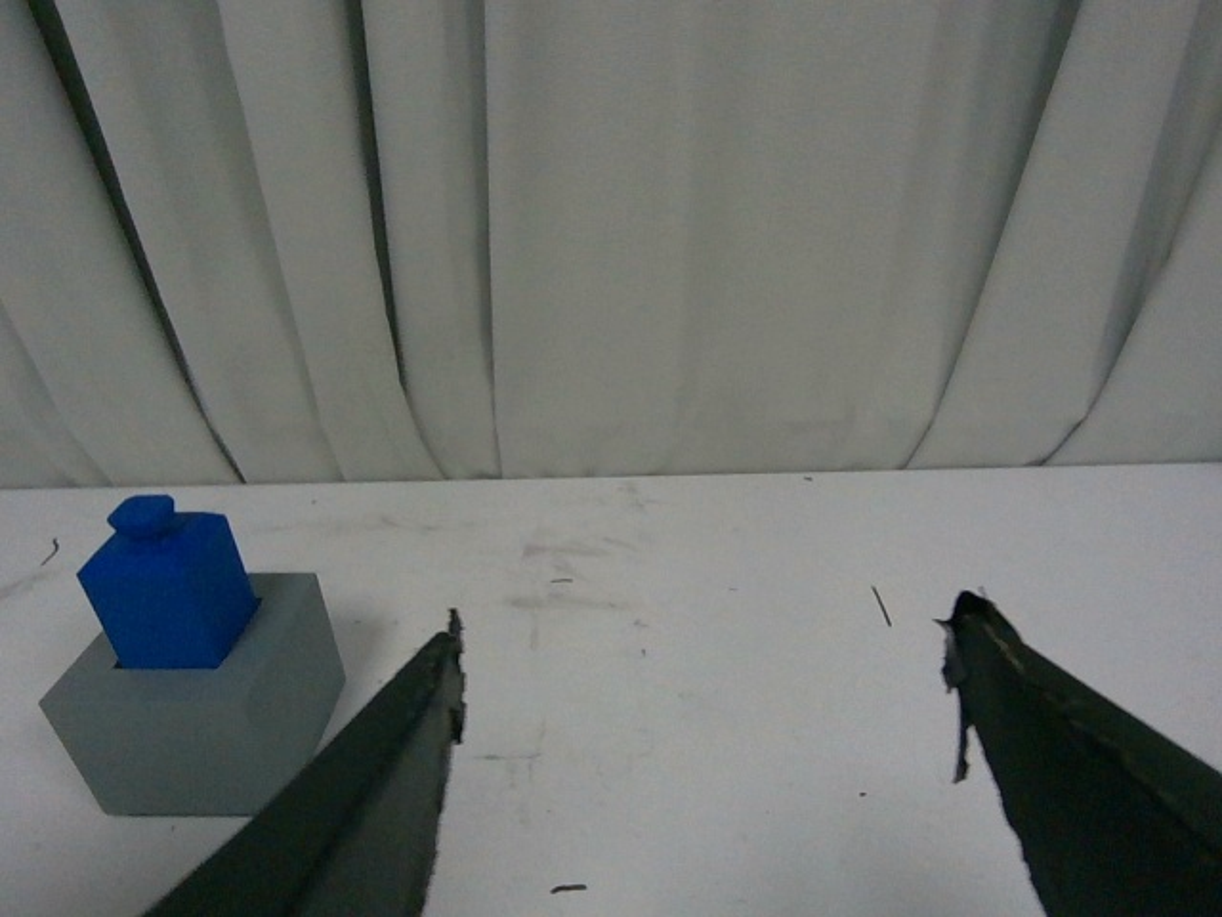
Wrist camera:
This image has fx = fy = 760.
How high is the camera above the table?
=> It's 326 millimeters up.
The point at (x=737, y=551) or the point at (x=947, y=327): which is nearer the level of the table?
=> It's the point at (x=737, y=551).
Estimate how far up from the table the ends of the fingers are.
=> The drop is 256 millimeters.
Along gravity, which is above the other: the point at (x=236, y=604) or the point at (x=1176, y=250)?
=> The point at (x=1176, y=250) is higher.
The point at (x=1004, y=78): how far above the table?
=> It's 296 millimeters up.
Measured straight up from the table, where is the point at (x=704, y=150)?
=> It's 259 millimeters up.
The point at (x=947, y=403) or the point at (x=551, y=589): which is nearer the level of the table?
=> It's the point at (x=551, y=589).
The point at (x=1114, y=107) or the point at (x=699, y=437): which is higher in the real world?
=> It's the point at (x=1114, y=107).
